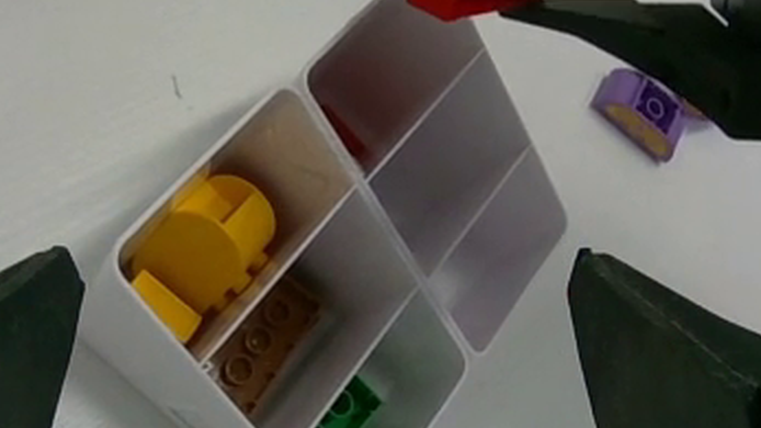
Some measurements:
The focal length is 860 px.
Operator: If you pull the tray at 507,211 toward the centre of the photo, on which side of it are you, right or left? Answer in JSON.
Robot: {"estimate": "left"}
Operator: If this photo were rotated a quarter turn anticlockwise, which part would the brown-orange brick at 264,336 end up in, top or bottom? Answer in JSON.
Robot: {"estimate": "bottom"}
